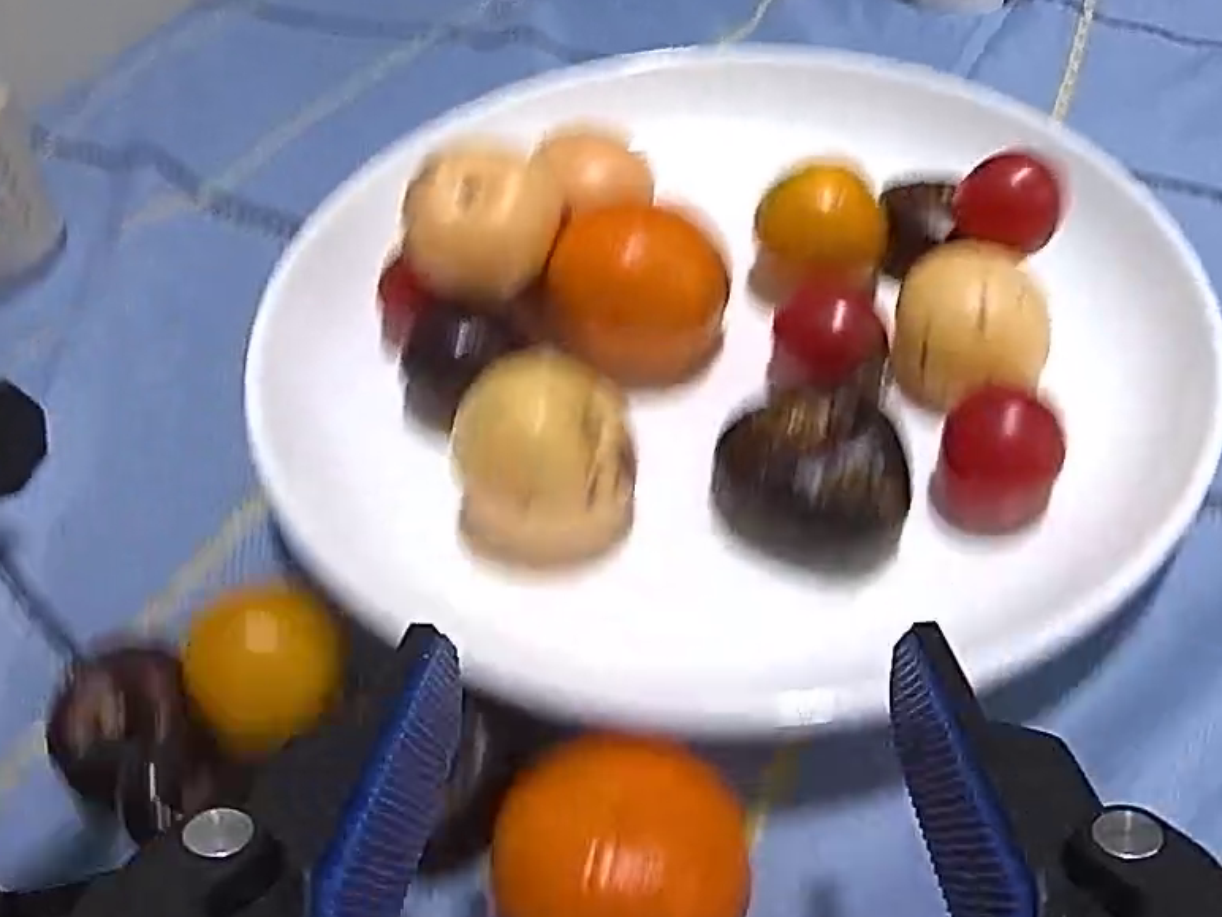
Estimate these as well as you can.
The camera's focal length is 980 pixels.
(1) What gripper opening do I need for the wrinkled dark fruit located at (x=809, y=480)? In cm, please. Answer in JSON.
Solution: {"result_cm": 4.4}
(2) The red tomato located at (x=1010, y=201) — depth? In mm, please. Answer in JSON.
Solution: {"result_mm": 253}
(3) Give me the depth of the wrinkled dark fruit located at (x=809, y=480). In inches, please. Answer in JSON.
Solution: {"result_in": 8.1}
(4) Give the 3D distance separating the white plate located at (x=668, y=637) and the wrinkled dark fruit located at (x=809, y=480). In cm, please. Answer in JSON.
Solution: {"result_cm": 4.5}
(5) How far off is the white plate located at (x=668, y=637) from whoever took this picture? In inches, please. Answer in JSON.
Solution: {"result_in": 8.0}
